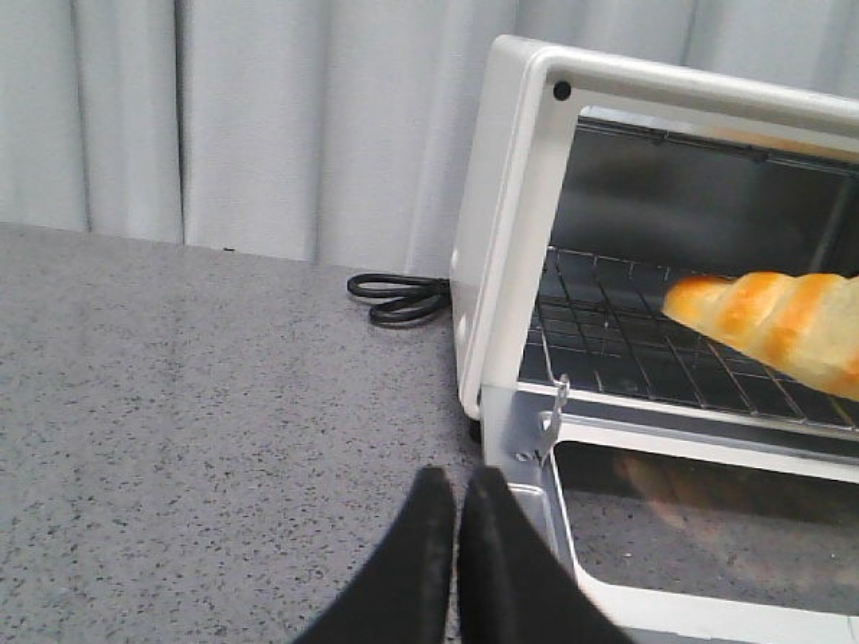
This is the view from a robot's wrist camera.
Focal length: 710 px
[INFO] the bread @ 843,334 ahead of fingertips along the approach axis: 20.2 centimetres
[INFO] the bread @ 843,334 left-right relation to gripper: Right
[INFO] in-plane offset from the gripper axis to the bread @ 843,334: Right by 17.6 centimetres / down by 5.0 centimetres
